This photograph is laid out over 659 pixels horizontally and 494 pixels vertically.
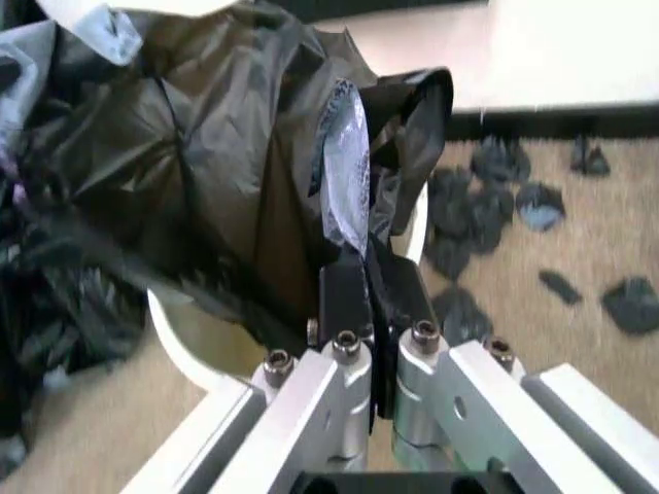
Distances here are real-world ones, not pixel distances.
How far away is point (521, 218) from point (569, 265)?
8.1 cm

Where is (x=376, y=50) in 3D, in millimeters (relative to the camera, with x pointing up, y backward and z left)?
(237, -535, -84)

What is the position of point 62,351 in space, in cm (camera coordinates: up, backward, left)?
(-13.1, -55.4, 43.8)

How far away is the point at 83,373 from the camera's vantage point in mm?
592

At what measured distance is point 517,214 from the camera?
520mm

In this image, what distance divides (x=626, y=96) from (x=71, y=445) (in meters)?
0.961

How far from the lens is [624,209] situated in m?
0.485

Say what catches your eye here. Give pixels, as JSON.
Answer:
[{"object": "bag", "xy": [206, 154]}]

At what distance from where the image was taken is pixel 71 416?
1.849ft

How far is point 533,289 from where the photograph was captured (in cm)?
47.2

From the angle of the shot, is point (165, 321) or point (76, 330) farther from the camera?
point (76, 330)

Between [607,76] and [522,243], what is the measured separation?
21.3 cm

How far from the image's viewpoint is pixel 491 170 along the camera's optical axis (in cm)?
55.1

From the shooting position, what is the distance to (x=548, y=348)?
0.437 metres

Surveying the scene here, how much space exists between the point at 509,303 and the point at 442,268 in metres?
0.098

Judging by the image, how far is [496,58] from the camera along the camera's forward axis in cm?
49.6

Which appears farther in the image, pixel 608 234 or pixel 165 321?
pixel 608 234
